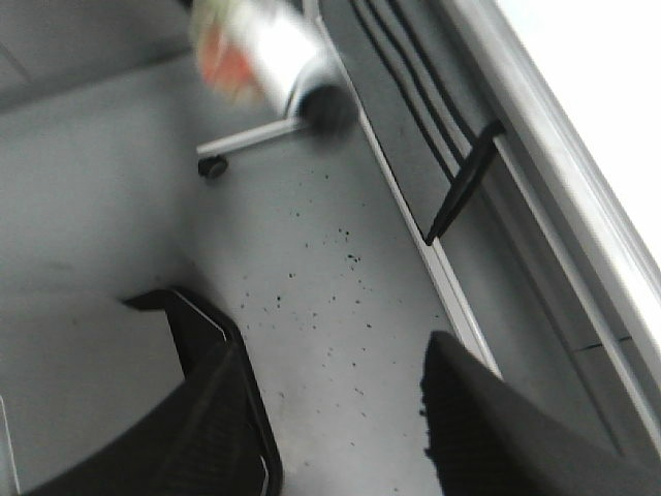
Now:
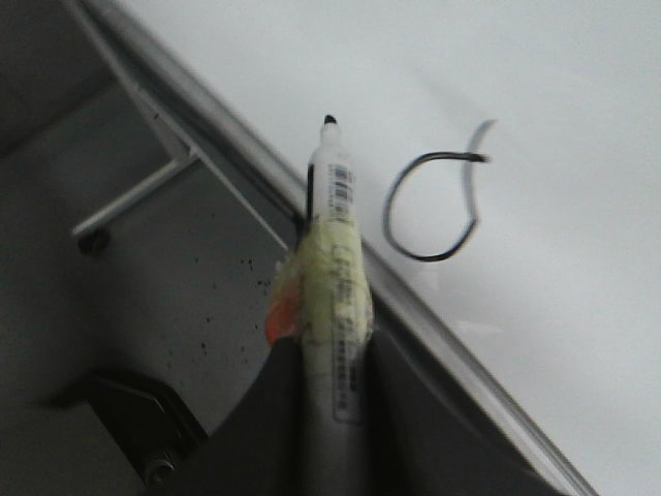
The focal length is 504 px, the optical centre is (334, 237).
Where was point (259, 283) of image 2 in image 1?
[350, 256]
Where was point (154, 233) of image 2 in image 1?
[268, 177]
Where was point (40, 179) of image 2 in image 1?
[183, 94]
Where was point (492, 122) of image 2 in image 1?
out of view
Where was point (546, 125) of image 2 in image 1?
out of view
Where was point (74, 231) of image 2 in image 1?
[199, 150]
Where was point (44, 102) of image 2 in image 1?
hidden
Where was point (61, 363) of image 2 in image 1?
[148, 266]
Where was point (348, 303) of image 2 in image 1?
moved
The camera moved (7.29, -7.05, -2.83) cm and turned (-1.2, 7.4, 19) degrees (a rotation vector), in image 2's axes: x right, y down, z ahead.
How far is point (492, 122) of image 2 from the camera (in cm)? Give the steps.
In image 1: out of view, so can't triangulate
Depth by eye ≈ 21.4 cm
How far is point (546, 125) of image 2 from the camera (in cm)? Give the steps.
In image 1: out of view, so can't triangulate
Depth by eye ≈ 20.1 cm
